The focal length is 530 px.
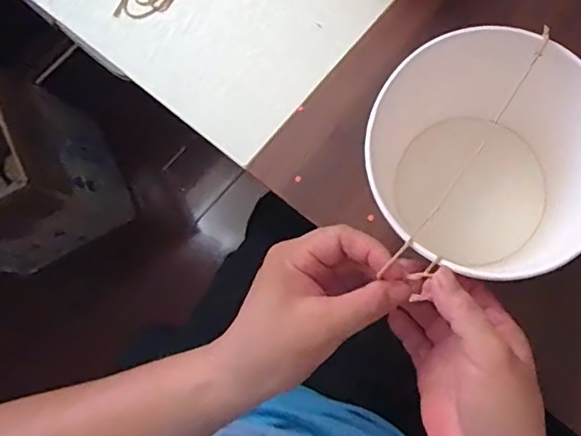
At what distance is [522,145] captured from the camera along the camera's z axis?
0.39m

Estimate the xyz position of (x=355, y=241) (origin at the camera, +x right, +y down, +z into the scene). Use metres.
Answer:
(0.041, 0.013, 0.316)

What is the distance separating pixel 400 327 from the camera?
0.36 m

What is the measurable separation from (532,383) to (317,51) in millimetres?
342

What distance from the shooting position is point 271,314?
315mm

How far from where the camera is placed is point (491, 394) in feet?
0.90

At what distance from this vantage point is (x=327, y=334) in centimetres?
30.6

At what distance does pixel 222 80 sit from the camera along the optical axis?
1.640 feet

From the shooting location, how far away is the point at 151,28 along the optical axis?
0.52 metres

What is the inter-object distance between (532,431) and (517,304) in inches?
7.05

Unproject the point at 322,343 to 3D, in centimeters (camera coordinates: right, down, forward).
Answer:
(2.1, 6.8, 30.8)

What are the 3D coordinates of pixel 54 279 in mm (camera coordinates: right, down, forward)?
(-543, 134, 1474)

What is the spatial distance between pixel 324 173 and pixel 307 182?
0.02 m

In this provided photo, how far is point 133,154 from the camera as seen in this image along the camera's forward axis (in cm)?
120.0

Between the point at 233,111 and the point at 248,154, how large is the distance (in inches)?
1.69

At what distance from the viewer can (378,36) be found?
480mm
